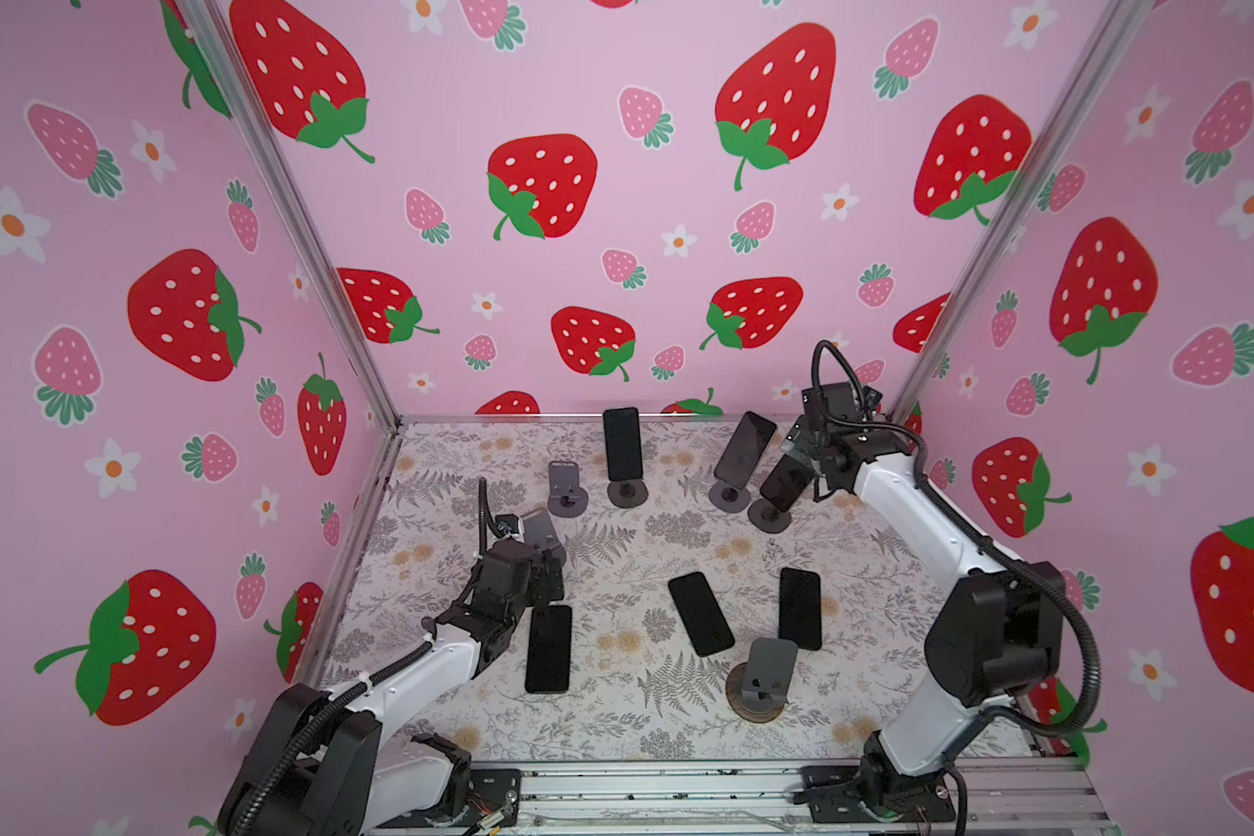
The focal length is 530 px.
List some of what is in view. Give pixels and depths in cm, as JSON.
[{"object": "black smartphone front stand", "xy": [706, 628], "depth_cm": 90.4}, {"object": "grey phone stand", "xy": [540, 525], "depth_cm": 95.1}, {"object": "black smartphone", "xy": [622, 430], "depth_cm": 101.6}, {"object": "grey stand wooden base", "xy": [757, 689], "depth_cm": 79.4}, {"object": "grey stand", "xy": [763, 513], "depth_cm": 107.0}, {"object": "grey stand", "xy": [723, 495], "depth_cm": 110.0}]
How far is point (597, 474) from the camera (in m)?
1.134
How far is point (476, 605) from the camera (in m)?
0.691
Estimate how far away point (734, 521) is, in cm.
105.7
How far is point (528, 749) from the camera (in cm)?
79.8
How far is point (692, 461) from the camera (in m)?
1.162
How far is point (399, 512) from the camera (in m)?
1.070
